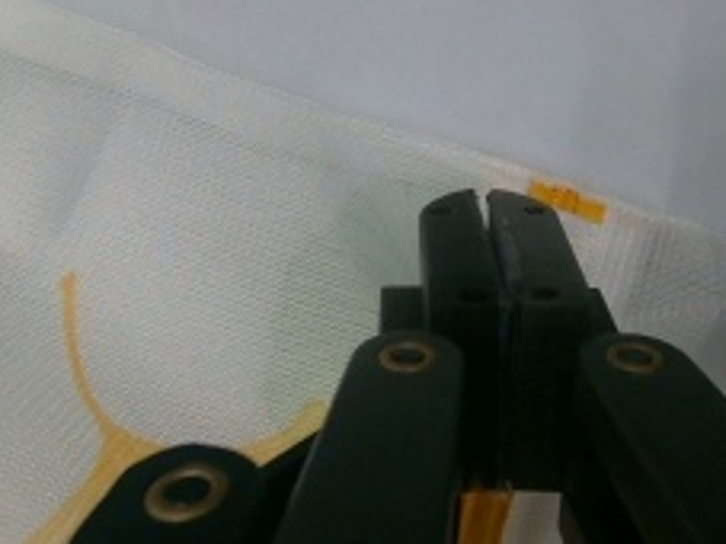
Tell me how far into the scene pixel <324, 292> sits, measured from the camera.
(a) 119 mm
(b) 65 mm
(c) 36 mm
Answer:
(a)
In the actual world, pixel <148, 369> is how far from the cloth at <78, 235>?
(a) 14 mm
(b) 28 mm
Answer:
(b)
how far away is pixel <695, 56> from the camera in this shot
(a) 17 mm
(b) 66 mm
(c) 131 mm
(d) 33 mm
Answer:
(c)
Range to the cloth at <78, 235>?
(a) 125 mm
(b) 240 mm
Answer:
(a)
